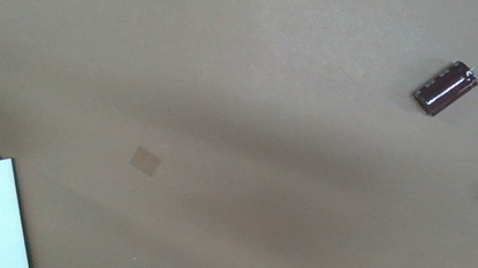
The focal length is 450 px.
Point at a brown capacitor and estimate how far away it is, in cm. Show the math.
Position in the image: (454, 82)
Edges: (421, 105), (470, 69)
Size in the image = sqrt((470 - 421)**2 + (105 - 69)**2) = 61 px
True size ~ 5.5 cm
Distance from the camera = focal length * true size / size in the image = 450 * 5.5 / 61 = 40.6 cm
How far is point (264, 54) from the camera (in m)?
0.458
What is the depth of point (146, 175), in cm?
49.4
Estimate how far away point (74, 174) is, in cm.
50.4
